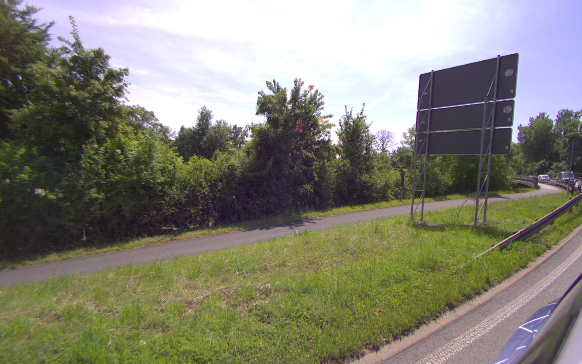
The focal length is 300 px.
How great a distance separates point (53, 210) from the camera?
31.7ft

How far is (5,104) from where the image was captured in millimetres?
16331

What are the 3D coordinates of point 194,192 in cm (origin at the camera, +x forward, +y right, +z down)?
(1205, -371, 55)

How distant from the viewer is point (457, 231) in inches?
300

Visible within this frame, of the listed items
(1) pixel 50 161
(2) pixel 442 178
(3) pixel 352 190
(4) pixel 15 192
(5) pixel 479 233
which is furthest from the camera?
(2) pixel 442 178

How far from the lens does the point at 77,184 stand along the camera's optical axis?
9730 mm

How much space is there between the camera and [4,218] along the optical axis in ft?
29.1

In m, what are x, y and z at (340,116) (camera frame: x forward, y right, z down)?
(19.32, 3.41, -3.84)

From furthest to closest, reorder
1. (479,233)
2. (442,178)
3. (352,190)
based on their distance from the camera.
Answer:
(442,178)
(352,190)
(479,233)

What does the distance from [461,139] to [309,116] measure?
6.73 metres

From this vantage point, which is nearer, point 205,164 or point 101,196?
point 101,196

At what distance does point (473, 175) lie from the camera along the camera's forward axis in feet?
81.2

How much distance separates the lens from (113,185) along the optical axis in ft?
34.8

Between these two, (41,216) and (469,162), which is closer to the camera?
(41,216)

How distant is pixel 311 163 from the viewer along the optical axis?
16064 millimetres

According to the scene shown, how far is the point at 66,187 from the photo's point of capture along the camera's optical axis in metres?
9.54

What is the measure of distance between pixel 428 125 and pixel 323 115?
5.64 metres

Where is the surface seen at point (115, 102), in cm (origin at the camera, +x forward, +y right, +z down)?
(1239, -708, -299)

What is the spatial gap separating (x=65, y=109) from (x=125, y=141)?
3236mm

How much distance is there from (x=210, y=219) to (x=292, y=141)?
5.38 m

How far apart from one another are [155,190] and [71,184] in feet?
8.40

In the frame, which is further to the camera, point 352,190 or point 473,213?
point 352,190

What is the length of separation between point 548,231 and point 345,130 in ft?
41.2
